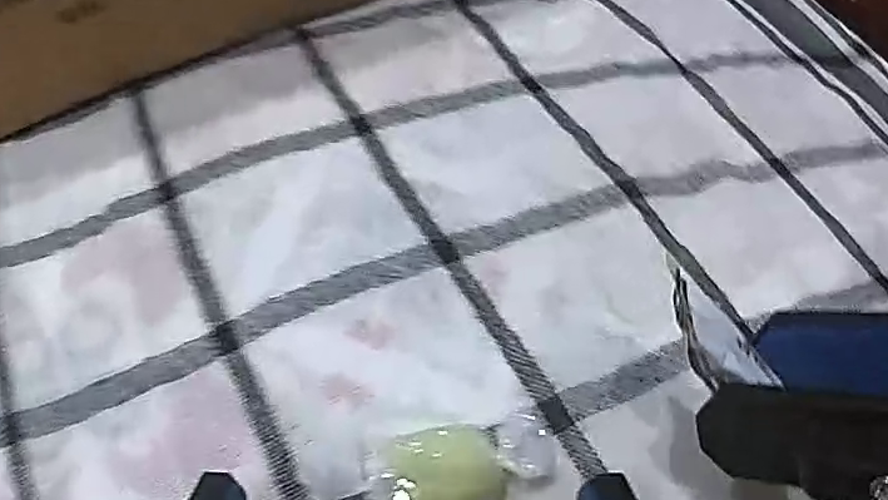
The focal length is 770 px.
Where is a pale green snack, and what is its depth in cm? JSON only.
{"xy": [436, 474], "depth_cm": 15.8}
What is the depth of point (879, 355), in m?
0.127
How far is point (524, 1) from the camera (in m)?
0.278
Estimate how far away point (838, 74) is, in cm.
26.6
